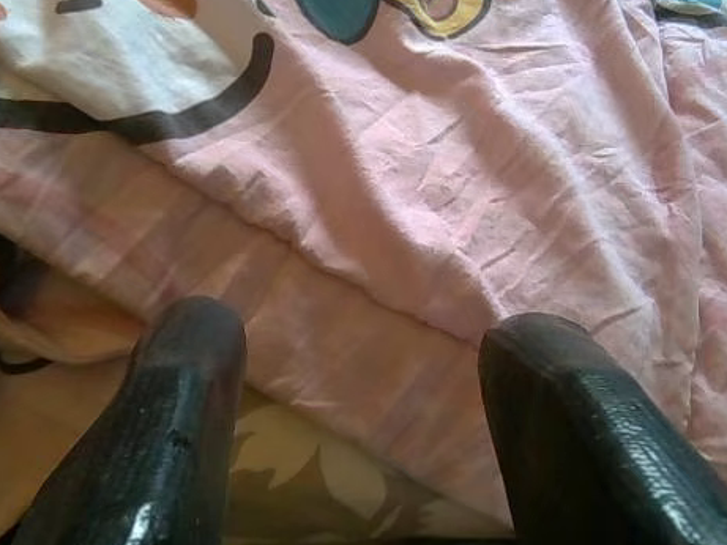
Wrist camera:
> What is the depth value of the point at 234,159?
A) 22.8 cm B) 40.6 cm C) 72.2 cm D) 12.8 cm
A)
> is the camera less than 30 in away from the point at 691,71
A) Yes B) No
A)
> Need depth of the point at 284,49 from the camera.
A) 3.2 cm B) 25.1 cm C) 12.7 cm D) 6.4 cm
B)
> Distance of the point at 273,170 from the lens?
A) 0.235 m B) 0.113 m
A)
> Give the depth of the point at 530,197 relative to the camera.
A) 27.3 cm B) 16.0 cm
A)
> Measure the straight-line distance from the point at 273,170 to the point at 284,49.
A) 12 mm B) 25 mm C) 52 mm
C)
